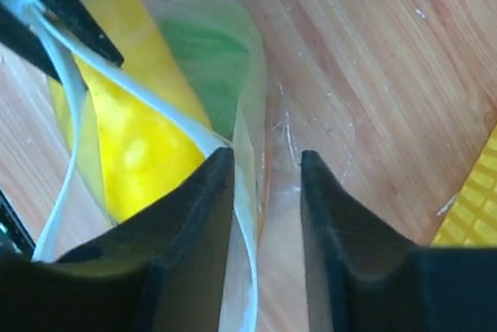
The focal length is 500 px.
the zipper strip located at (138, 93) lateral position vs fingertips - 0.05 meters to the left
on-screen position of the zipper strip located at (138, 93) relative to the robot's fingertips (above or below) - above
